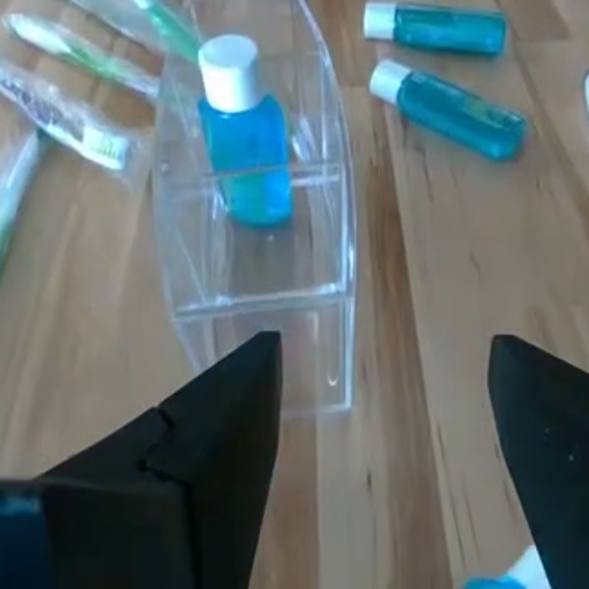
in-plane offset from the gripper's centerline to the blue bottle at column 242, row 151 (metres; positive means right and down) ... -0.052, -0.016
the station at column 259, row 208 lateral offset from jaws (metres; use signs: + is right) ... -0.050
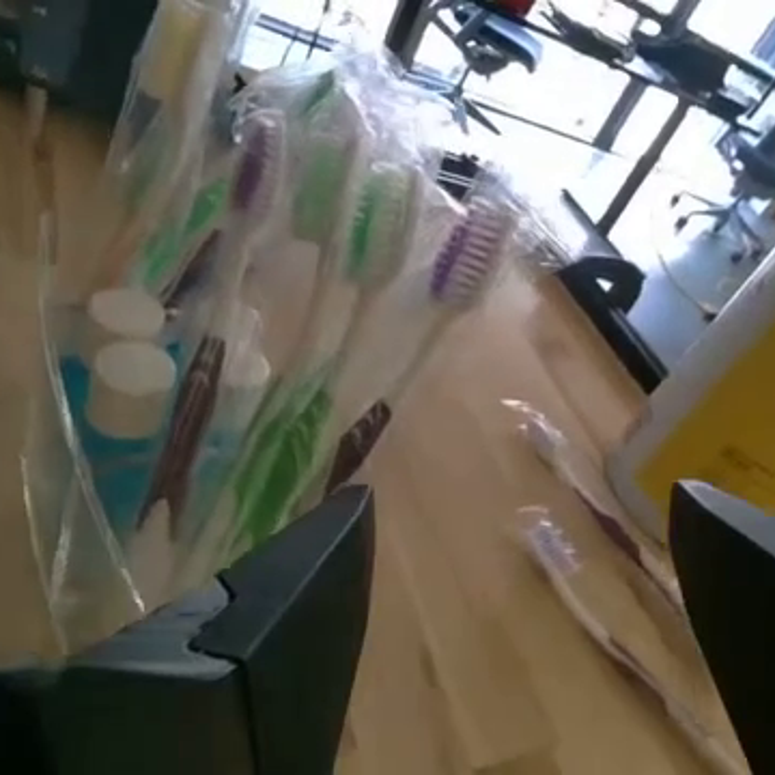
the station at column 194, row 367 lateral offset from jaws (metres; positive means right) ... -0.090
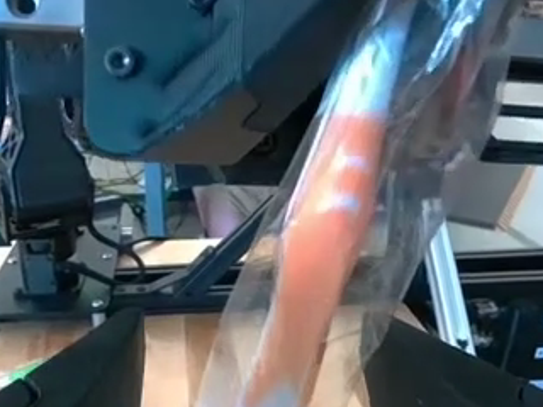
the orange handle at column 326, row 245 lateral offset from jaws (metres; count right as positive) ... +0.008
